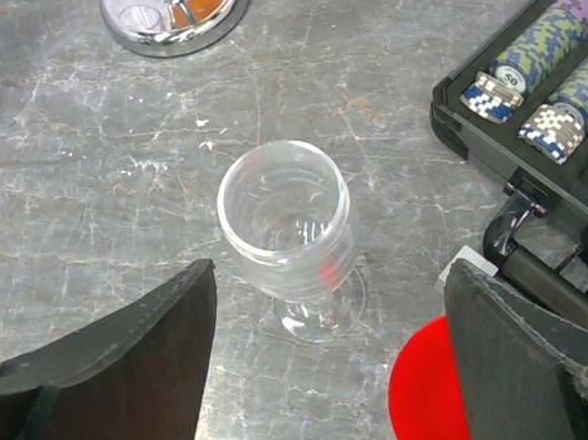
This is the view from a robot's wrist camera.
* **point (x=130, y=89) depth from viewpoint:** 51.2 centimetres
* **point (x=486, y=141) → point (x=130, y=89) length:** 32.3 centimetres
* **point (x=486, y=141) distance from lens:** 38.4 centimetres
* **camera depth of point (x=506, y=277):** 38.3 centimetres
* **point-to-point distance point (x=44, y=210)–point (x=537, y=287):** 39.7 centimetres
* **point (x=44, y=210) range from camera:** 47.3 centimetres
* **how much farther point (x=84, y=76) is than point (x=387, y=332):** 13.3 centimetres
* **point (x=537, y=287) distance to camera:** 36.9 centimetres
